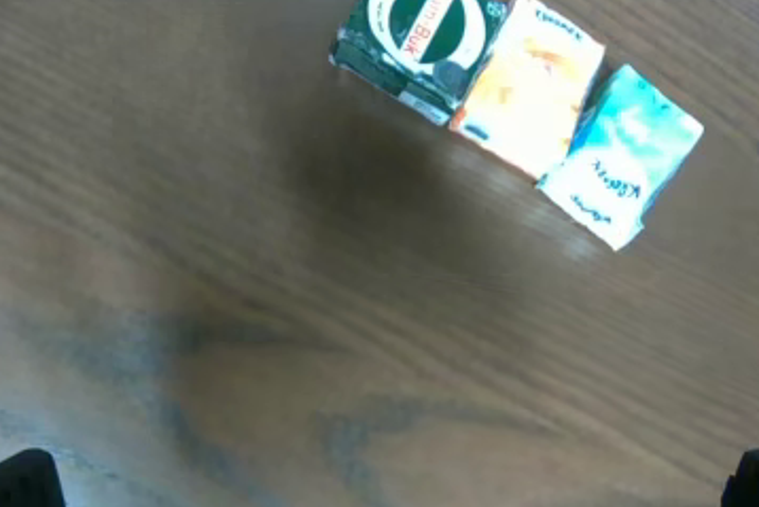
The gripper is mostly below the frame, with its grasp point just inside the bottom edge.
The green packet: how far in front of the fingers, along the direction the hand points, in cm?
24.8 cm
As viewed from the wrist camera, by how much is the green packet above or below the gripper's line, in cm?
Up 2.6 cm
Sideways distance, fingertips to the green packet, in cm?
Right 1.4 cm
